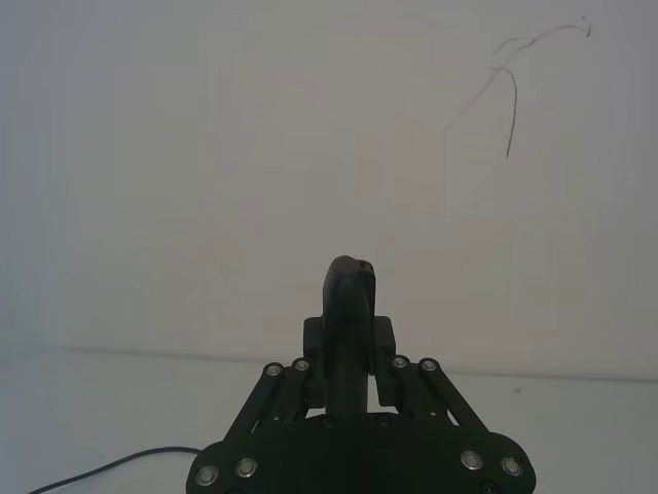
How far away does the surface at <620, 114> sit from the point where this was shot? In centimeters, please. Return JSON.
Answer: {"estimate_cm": 47.3}
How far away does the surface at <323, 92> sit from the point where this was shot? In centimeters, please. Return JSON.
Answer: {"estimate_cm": 53.2}
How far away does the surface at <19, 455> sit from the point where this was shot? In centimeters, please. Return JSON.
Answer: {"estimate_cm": 47.8}
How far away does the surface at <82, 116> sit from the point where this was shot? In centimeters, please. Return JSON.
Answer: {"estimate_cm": 60.4}
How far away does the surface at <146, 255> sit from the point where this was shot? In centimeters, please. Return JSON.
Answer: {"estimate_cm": 64.6}
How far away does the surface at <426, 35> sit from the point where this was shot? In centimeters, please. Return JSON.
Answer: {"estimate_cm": 49.4}
